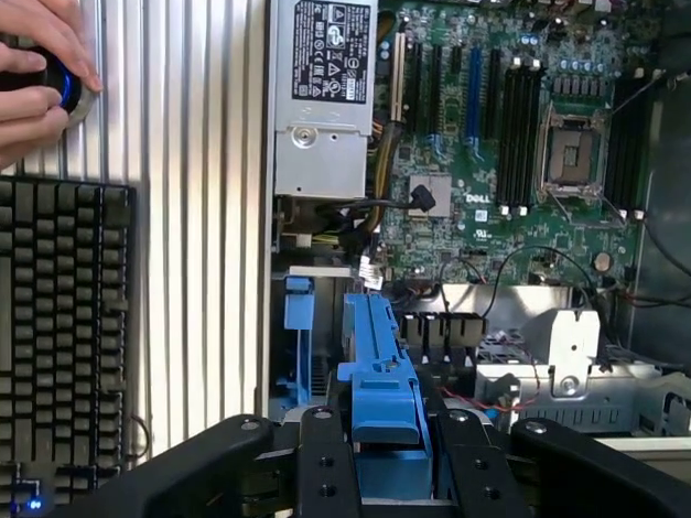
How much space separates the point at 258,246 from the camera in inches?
18.58

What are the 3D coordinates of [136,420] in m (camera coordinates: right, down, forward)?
(-0.234, 0.181, 0.480)

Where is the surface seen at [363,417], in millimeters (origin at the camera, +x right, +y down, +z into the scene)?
(5, 42, 114)

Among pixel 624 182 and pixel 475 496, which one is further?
pixel 624 182

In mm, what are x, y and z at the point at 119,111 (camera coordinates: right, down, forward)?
(-232, -151, 443)

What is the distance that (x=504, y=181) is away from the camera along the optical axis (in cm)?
46.3

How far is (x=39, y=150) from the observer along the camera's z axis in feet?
1.45

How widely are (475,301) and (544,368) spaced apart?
10.9cm

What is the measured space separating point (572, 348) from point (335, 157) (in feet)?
0.96

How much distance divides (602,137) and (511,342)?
0.25 metres

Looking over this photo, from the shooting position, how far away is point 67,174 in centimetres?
44.5

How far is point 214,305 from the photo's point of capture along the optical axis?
1.564ft

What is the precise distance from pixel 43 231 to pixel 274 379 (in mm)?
273

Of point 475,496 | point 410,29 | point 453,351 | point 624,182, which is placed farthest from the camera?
point 624,182

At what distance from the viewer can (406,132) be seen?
1.476ft

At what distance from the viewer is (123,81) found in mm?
441

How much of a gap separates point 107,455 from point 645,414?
539mm

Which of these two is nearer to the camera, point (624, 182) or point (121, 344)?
point (121, 344)

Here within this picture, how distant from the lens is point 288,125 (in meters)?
0.29

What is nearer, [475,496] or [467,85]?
[475,496]

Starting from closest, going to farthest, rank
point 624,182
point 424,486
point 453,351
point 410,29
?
1. point 424,486
2. point 453,351
3. point 410,29
4. point 624,182

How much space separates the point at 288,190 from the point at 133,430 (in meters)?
0.36

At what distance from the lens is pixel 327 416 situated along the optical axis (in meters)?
0.11
